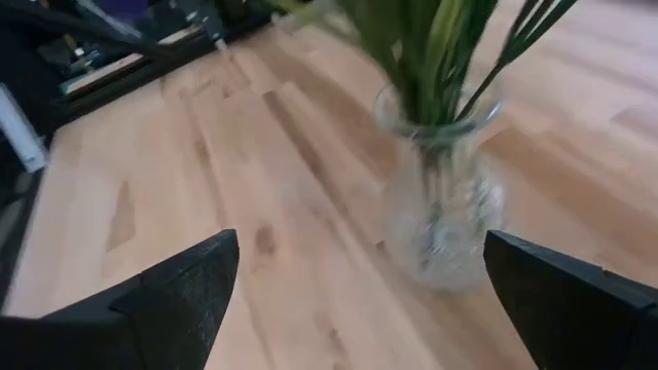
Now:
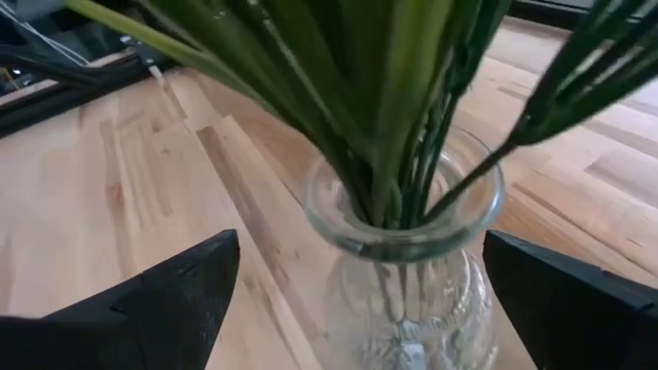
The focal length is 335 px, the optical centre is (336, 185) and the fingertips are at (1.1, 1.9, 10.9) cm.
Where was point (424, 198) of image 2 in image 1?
[454, 109]
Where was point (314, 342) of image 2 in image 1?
[369, 252]
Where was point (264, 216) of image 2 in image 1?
[325, 161]
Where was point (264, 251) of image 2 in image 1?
[327, 187]
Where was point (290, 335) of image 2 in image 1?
[350, 247]
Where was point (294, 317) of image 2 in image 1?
[353, 235]
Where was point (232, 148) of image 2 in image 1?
[295, 109]
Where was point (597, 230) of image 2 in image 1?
[616, 168]
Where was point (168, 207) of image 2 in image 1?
[245, 156]
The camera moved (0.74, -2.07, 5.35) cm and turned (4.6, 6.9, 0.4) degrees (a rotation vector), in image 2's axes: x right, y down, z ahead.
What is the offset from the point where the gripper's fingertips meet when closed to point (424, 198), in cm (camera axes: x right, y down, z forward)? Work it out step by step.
In image 1: (454, 109)
Lens distortion: small
With the camera's turn undone = (454, 109) rotated by (-4.6, -6.9, -0.4) degrees = (409, 138)
Shift in y = 138 − 198 = -60 px
Pixels from centre = 138 − 185 = -47 px
Depth = (focal length × move down − pixels from centre × move ahead) / shift = (335 × (-2.07) − (-47) × 5.35) / (-60) = (-693.45 − (-251.45)) / (-60) = -442 / (-60) = 7.4 cm
Right of the camera = (x − centre x) × depth / focal length = (424 − 336) × 7.4 / 335 = 1.9 cm
Down from the camera = (y − centre y) × depth / focal length = (198 − 185) × 7.4 / 335 = 0.3 cm
From the fingertips = (right, down, depth) − fingertips = (1.9, 0.3, 7.4) − (1.1, 1.9, 10.9) = (0.8, -1.6, -3.5) cm
Would closing now pinch that exact spot? no
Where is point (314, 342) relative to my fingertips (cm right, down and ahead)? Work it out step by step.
In image 1: (369, 252)
Lens distortion: small
With the camera's turn undone = (369, 252) rotated by (-4.6, -6.9, -0.4) degrees = (329, 280)
Shift in y = 280 − 342 = -62 px
Pixels from centre = 280 − 185 = 95 px
Depth = (focal length × move down − pixels from centre × move ahead) / shift = (335 × (-2.07) − 95 × 5.35) / (-62) = (-693.45 − 508.25) / (-62) = -1201.7 / (-62) = 19.4 cm
Right of the camera = (x − centre x) × depth / focal length = (314 − 336) × 19.4 / 335 = -1.3 cm
Down from the camera = (y − centre y) × depth / focal length = (342 − 185) × 19.4 / 335 = 9.1 cm
From the fingertips = (right, down, depth) − fingertips = (-1.3, 9.1, 19.4) − (1.1, 1.9, 10.9) = (-2.4, 7.2, 8.5) cm
Would closing now pinch that exact spot? no
